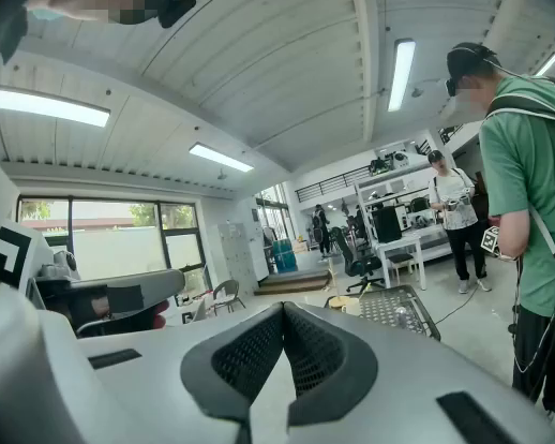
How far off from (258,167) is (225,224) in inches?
57.81

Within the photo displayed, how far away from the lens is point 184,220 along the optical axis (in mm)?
3402

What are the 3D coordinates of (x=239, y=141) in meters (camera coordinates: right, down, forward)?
(-0.547, -1.151, 2.140)

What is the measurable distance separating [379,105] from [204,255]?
14.890ft

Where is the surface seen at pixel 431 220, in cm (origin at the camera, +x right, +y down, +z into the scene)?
(527.8, -8.3, 421.5)

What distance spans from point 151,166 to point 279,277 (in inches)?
143.07

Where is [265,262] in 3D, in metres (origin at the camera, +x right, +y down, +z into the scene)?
(-0.344, 1.106, 4.343)

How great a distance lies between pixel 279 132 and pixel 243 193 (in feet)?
7.813

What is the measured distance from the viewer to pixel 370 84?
1397 millimetres

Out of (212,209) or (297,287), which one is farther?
(212,209)

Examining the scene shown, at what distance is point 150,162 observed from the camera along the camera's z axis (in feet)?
7.081

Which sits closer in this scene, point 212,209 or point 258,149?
point 258,149

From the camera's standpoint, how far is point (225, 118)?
6.036 feet

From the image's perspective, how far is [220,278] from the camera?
3.277 meters

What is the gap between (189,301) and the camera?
2671 mm

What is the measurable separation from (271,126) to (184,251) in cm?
298.1

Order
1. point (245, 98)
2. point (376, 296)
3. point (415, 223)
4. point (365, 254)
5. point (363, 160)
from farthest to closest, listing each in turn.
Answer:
point (363, 160), point (415, 223), point (365, 254), point (245, 98), point (376, 296)

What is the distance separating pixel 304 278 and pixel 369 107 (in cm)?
339.4

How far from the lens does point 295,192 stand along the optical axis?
718.1cm

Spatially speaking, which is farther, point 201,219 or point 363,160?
point 363,160

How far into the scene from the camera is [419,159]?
14.047 ft

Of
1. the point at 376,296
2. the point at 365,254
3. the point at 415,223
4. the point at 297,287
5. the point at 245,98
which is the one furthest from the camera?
the point at 415,223

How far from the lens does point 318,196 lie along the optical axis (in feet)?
22.230
